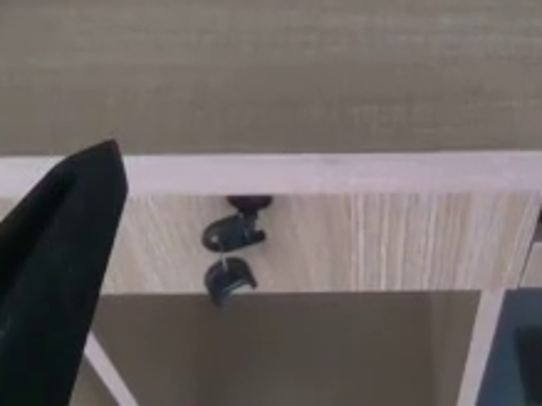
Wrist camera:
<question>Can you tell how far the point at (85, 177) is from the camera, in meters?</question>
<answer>0.116 meters</answer>
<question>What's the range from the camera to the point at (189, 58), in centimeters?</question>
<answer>38.3 centimeters</answer>
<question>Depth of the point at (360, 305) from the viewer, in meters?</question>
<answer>0.928 meters</answer>
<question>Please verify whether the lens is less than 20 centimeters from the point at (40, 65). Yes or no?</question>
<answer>No</answer>
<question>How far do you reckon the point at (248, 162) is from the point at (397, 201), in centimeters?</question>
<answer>8.1 centimeters</answer>
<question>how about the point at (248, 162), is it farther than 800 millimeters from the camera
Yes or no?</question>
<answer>No</answer>
